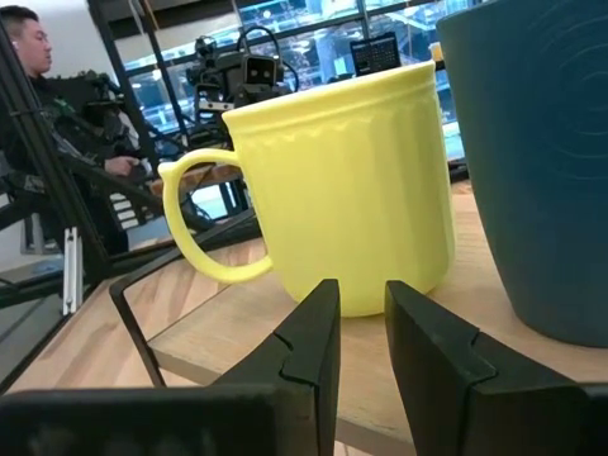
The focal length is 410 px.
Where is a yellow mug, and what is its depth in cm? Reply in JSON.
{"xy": [338, 156], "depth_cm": 13.5}
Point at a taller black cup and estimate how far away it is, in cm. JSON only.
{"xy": [594, 81], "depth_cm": 8.9}
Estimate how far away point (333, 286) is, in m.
0.099
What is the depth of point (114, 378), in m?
0.441
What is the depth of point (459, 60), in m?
0.107
